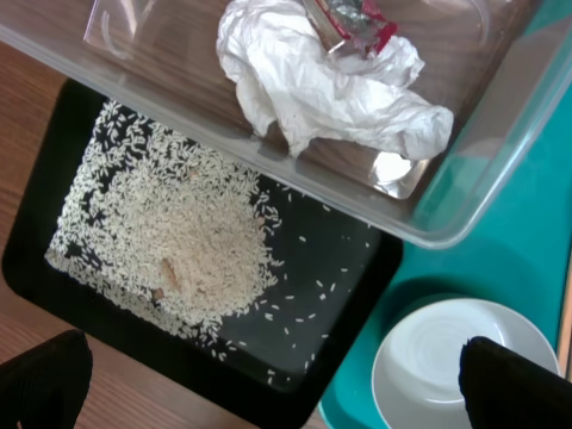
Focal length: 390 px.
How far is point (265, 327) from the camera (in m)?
0.326
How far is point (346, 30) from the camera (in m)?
0.231
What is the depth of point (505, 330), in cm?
28.2
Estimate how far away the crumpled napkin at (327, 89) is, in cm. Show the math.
Real size: about 16.5 cm
Edges: (216, 51), (451, 132)
Size in the image = sqrt((451 - 216)^2 + (132 - 51)^2) = 249 px
Depth = focal length * real size / size in the image = 390 * 16.5 / 249 = 25.8 cm
